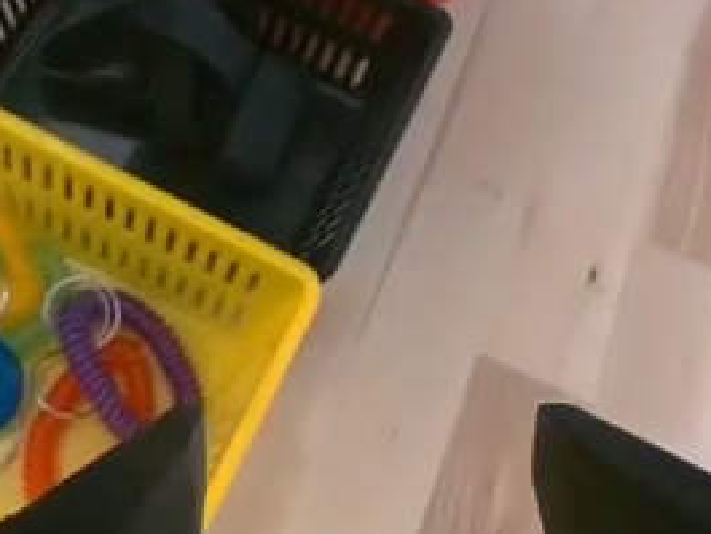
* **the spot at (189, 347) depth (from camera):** 29.3 cm
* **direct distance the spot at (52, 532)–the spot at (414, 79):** 24.2 cm
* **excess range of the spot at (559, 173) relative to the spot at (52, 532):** 29.2 cm
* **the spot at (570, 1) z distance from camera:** 39.5 cm
